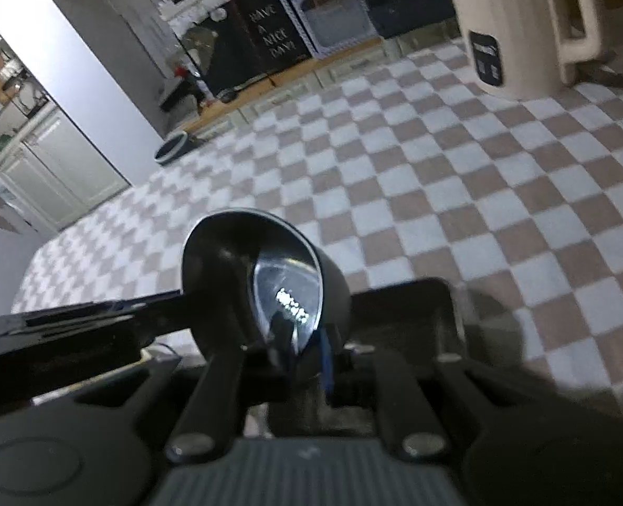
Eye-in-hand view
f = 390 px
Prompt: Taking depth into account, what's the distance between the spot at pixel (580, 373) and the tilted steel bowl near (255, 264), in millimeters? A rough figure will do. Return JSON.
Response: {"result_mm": 214}

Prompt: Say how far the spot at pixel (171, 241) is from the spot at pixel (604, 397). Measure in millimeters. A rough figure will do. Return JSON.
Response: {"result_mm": 503}

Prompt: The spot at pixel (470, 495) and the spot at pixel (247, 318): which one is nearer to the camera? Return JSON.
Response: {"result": "spot at pixel (470, 495)"}

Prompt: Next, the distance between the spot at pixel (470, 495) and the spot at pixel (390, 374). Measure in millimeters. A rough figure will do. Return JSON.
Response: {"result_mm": 39}

